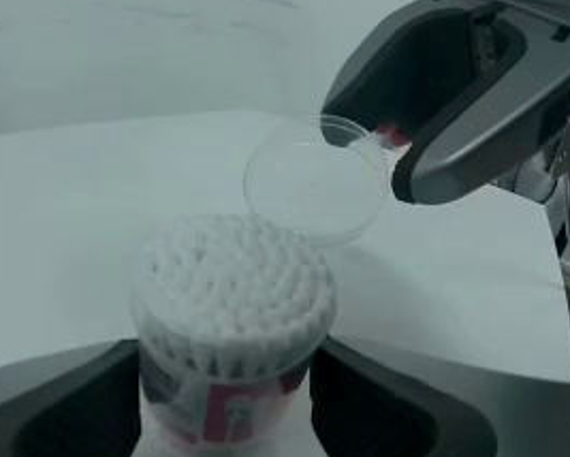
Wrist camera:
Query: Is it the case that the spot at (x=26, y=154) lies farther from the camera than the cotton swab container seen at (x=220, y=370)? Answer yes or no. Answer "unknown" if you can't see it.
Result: Yes.
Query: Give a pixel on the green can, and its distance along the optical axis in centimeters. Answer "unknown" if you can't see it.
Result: unknown
